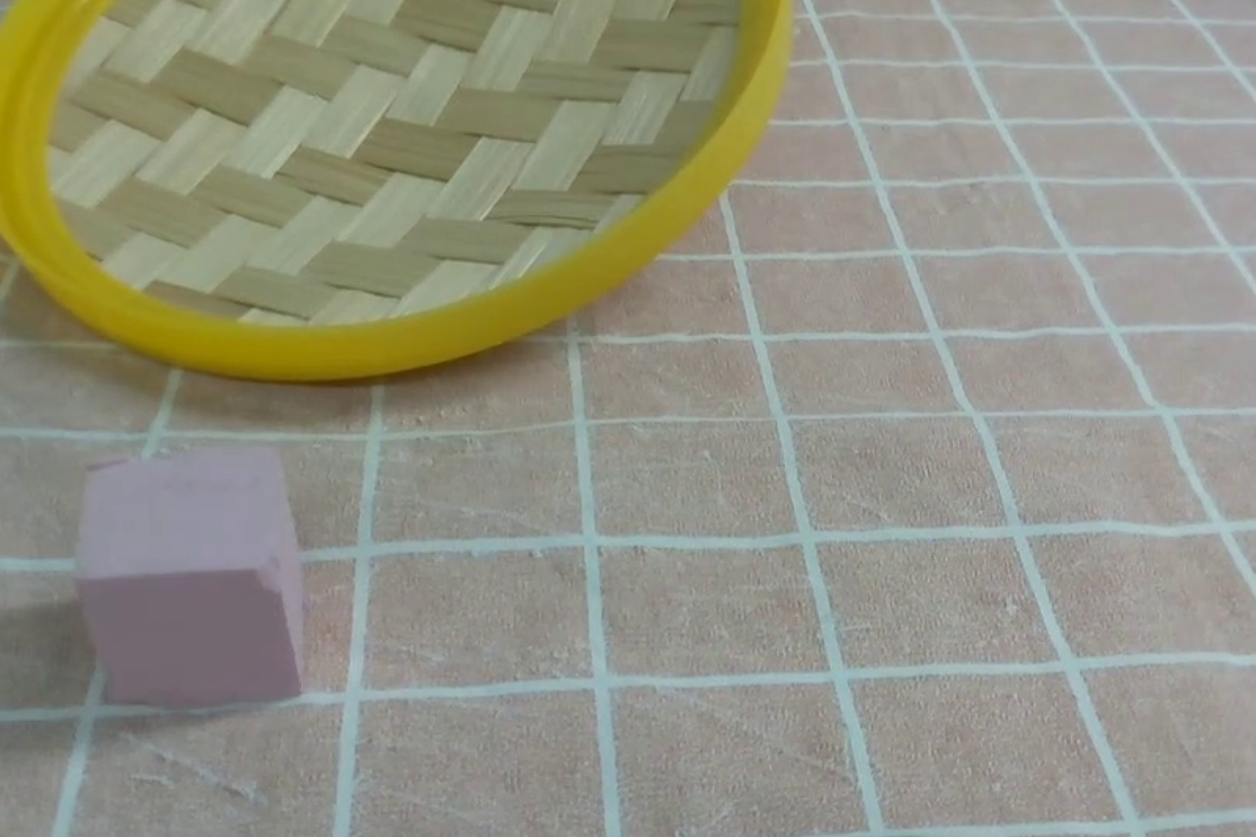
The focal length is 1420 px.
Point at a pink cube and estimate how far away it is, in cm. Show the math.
Location: (186, 528)
Opposite edges: (179, 454), (199, 705)
Apparent size = √((199 − 179)² + (705 − 454)²) = 252 px
Actual size ≈ 4.7 cm
Distance from the camera = focal length × actual size / apparent size = 1420 × 4.7 / 252 = 26.5 cm
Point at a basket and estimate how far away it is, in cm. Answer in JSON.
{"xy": [317, 186], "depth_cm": 38.3}
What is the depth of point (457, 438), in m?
0.33
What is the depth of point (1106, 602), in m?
0.30
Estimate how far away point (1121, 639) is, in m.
0.29
